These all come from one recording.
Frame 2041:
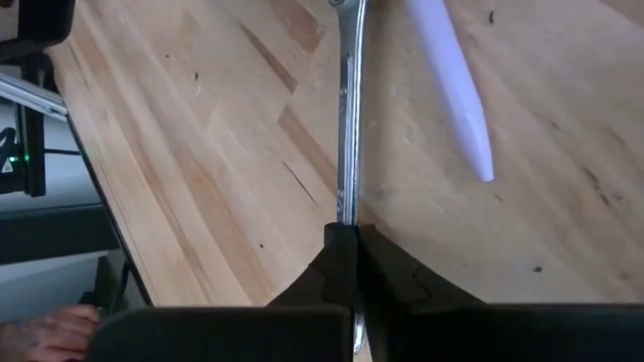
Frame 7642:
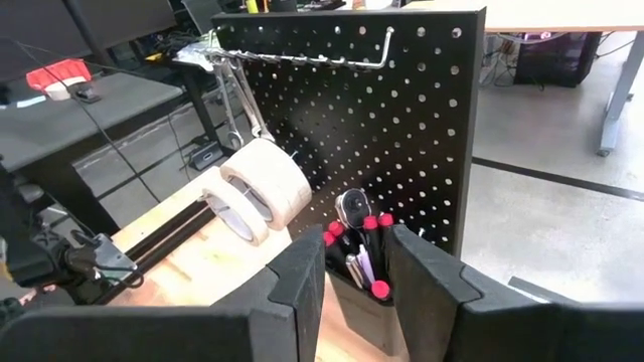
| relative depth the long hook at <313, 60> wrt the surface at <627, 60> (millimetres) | -1592 |
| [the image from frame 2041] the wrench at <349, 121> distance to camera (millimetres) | 107 |
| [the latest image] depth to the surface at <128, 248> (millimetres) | 736 |
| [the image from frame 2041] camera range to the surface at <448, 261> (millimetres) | 98 |
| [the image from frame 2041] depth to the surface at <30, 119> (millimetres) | 466 |
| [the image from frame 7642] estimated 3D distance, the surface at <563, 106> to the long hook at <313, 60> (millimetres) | 2836 |
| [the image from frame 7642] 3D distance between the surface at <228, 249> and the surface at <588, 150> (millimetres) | 2274 |
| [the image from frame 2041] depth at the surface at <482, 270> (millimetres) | 92 |
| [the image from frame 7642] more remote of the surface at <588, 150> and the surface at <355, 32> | surface at <588, 150> |
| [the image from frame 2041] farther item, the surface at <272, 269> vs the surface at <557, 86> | surface at <272, 269> |
